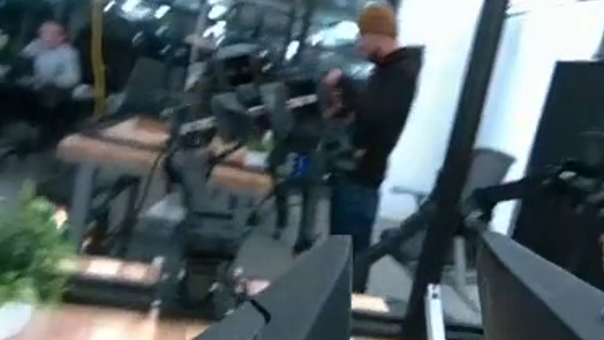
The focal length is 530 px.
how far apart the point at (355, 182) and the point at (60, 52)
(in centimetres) The Euclidean distance from the point at (355, 182) to the point at (60, 52) measures 277 centimetres.
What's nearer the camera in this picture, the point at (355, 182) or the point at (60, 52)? Out of the point at (355, 182) and the point at (60, 52), closest to the camera is the point at (355, 182).
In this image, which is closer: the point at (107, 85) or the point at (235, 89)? Of the point at (107, 85) and the point at (235, 89), the camera is closer to the point at (235, 89).
